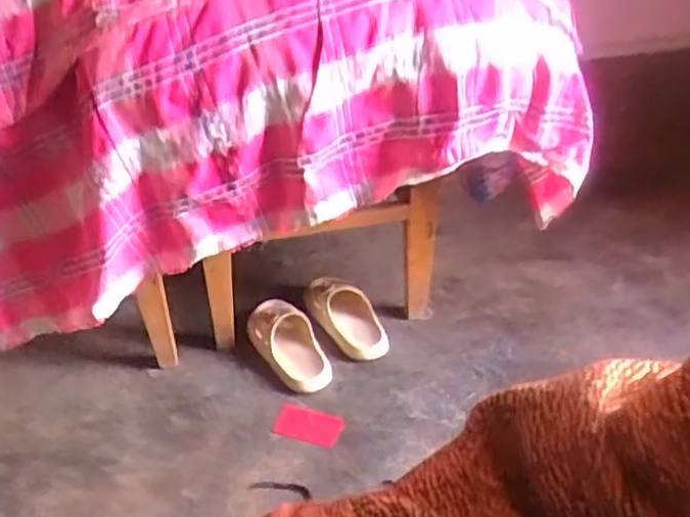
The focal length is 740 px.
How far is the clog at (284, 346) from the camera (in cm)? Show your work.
Endpoints: (259, 304), (325, 388)
True size: about 18.3 cm
Size in the image = sqrt((325 - 259)^2 + (388 - 304)^2) = 107 px
Depth = focal length * true size / size in the image = 740 * 18.3 / 107 = 126.6 cm
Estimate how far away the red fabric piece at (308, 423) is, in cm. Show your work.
Endpoints: (277, 417), (341, 434)
True size: about 10.2 cm
Size in the image = sqrt((341 - 277)^2 + (434 - 417)^2) = 66 px
Depth = focal length * true size / size in the image = 740 * 10.2 / 66 = 114.4 cm
